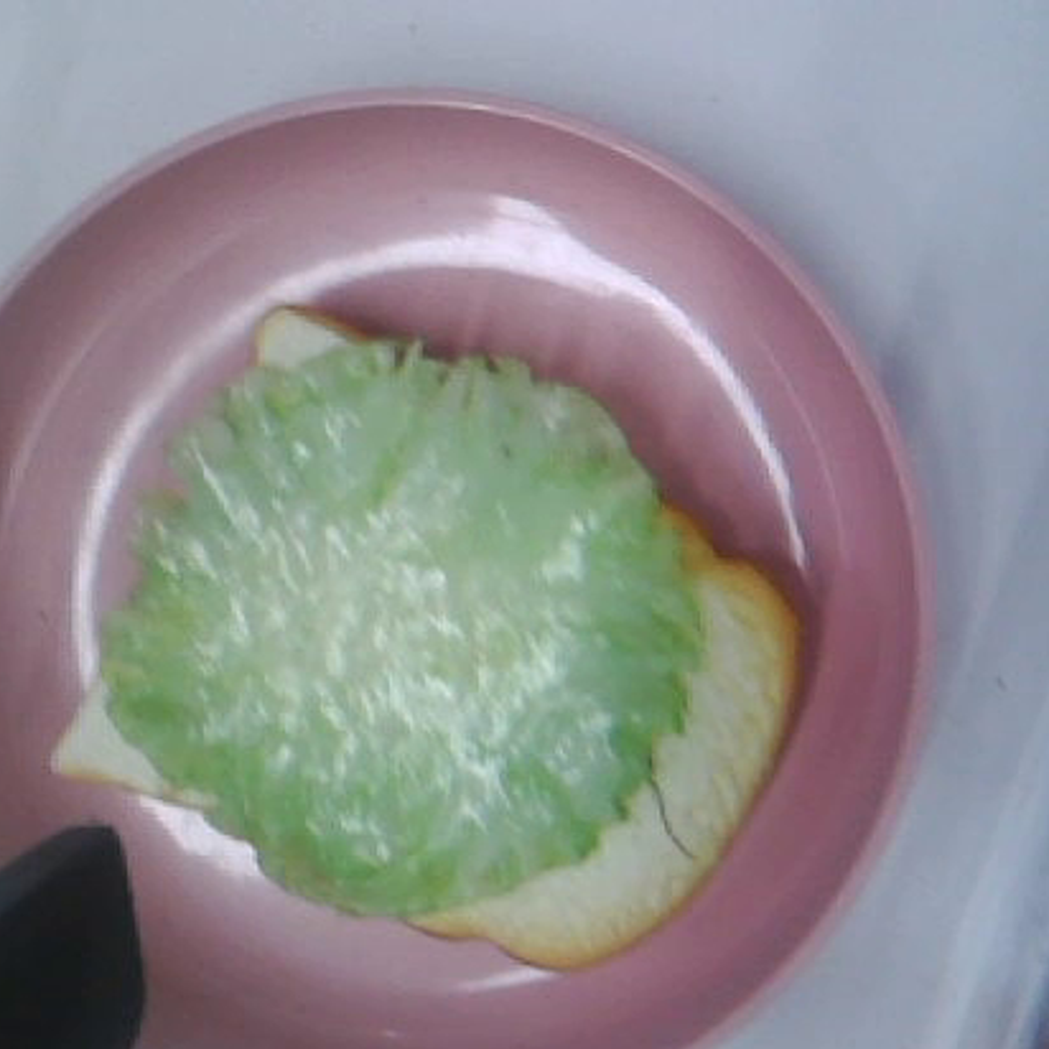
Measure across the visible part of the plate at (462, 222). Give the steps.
True span ≈ 20.3 cm
Edge pixels: (52, 237), (780, 975)
Span in pixels = √((780 − 52)² + (975 − 237)²) = 1037 px
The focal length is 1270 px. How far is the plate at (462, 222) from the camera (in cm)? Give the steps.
Distance = focal length × true span / span in pixels = 1270 × 20.3 / 1037 = 24.9 cm
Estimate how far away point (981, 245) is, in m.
0.265
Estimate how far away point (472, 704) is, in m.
0.251
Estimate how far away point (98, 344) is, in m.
0.269
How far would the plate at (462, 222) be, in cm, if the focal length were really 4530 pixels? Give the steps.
Distance = focal length × true span / span in pixels = 4530 × 20.3 / 1037 = 88.7 cm
